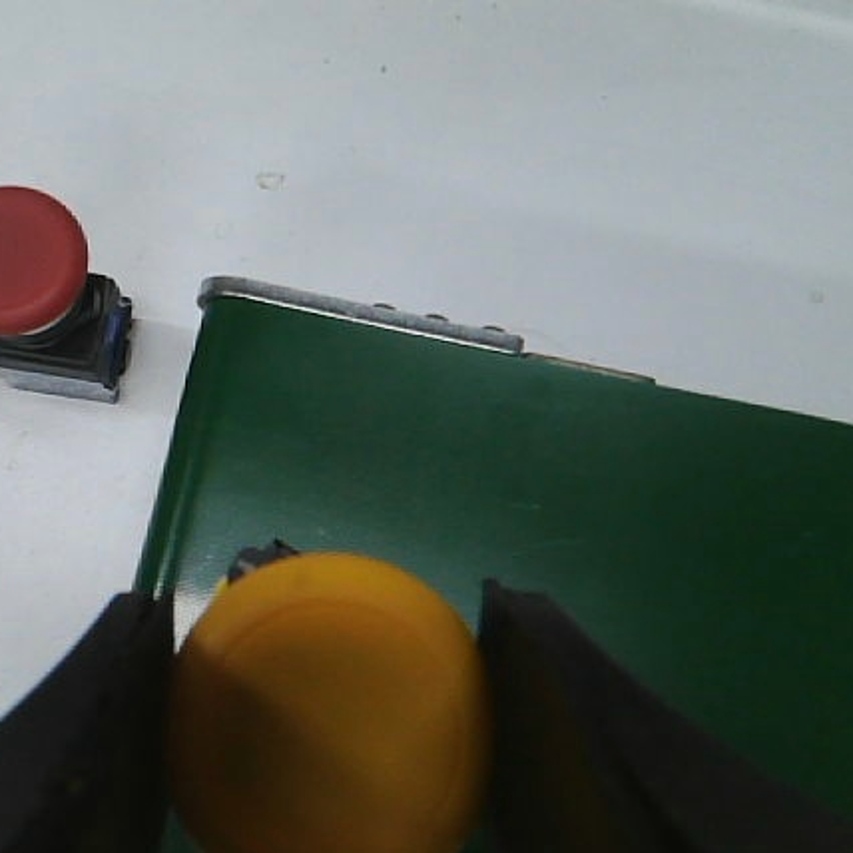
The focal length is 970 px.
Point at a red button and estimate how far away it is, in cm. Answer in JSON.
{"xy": [8, 248], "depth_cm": 23.4}
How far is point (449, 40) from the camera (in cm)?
33.8
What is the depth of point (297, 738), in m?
0.11
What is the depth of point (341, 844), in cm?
10.9
